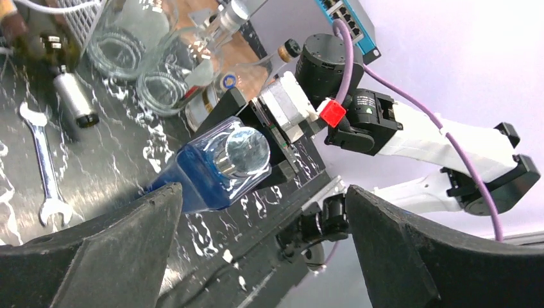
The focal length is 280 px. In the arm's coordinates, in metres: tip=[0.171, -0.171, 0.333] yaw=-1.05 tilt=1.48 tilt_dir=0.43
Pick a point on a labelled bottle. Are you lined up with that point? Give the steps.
Labelled bottle: pixel (182, 64)
Spot straight below the gripper: (81, 270)
Gap right in the image ≈ 0.014 m
Gap up in the image ≈ 0.289 m
Image right, in the arm's axes = (cos(yaw), sin(yaw)) = (cos(-1.05), sin(-1.05)) = (0.498, -0.867)
Image up, in the arm's axes = (-sin(yaw), cos(yaw)) = (0.867, 0.498)
Move = gap right * image right + gap up * image up = 0.014 * (0.498, -0.867) + 0.289 * (0.867, 0.498) = (0.258, 0.132) m
New position = tip + move = (0.171, -0.171) + (0.258, 0.132) = (0.429, -0.039) m
Distance to move = sqrt(0.258^2 + 0.132^2) = 0.290 m
Lined up (within 0.02 m)? 0.290 >= 0.02, so no
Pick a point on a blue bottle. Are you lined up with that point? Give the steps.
Blue bottle: pixel (220, 166)
Spot straight below the gripper: (81, 270)
Gap right in the image ≈ 0.005 m
Gap up in the image ≈ 0.037 m
Image right, in the arm's axes = (cos(yaw), sin(yaw)) = (cos(-1.05), sin(-1.05)) = (0.498, -0.867)
Image up, in the arm's axes = (-sin(yaw), cos(yaw)) = (0.867, 0.498)
Move = gap right * image right + gap up * image up = 0.005 * (0.498, -0.867) + 0.037 * (0.867, 0.498) = (0.035, 0.014) m
New position = tip + move = (0.171, -0.171) + (0.035, 0.014) = (0.206, -0.157) m
Distance to move = sqrt(0.035^2 + 0.014^2) = 0.038 m
Lined up (within 0.02 m)? 0.038 >= 0.02, so no
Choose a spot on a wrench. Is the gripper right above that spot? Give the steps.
Wrench: pixel (53, 205)
Spot straight below the gripper: (81, 270)
Gap right in the image ≈ -0.056 m
Gap up in the image ≈ 0.068 m
Image right, in the arm's axes = (cos(yaw), sin(yaw)) = (cos(-1.05), sin(-1.05)) = (0.498, -0.867)
Image up, in the arm's axes = (-sin(yaw), cos(yaw)) = (0.867, 0.498)
Move = gap right * image right + gap up * image up = -0.056 * (0.498, -0.867) + 0.068 * (0.867, 0.498) = (0.031, 0.082) m
New position = tip + move = (0.171, -0.171) + (0.031, 0.082) = (0.202, -0.089) m
Distance to move = sqrt(0.031^2 + 0.082^2) = 0.088 m
Lined up (within 0.02 m)? 0.088 >= 0.02, so no
